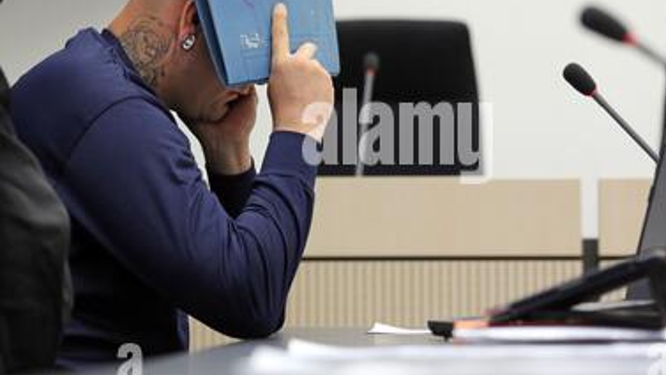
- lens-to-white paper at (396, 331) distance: 3.09 m
